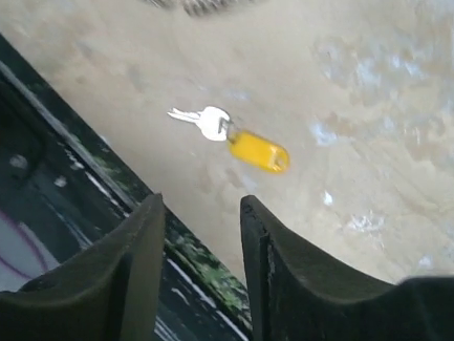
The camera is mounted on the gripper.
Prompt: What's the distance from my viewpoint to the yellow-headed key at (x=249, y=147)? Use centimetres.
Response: Approx. 32 cm

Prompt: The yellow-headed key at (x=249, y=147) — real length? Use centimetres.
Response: Approx. 5 cm

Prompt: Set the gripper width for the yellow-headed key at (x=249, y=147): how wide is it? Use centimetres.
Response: Approx. 2 cm

